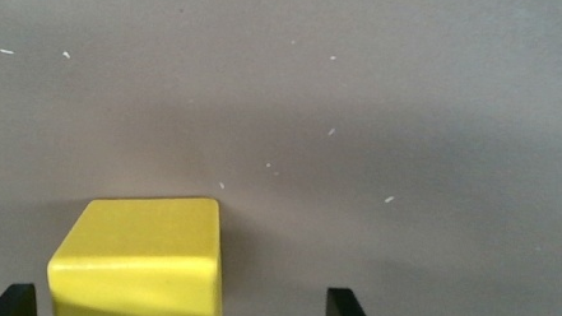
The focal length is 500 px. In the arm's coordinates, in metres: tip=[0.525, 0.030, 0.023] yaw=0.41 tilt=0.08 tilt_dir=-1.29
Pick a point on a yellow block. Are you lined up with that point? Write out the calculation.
Yellow block: at (134, 272)
Where the gripper would land: (186, 299)
Offset right in the picture ≈ -0.013 m
Offset up in the picture ≈ 0.020 m
Picture right, in the arm's axes = (cos(yaw), sin(yaw)) = (cos(0.41), sin(0.41)) = (0.917, 0.399)
Picture up, in the arm's axes = (-sin(yaw), cos(yaw)) = (-0.399, 0.917)
Move = offset right × picture right + offset up × picture up = -0.013 × (0.917, 0.399) + 0.020 × (-0.399, 0.917) = (-0.020, 0.013) m
New position = tip + move = (0.525, 0.030) + (-0.020, 0.013) = (0.505, 0.043) m
Distance to move = √((-0.020)² + 0.013²) = 0.024 m
Lined up (within 0.02 m)? 0.024 ≥ 0.02, so no
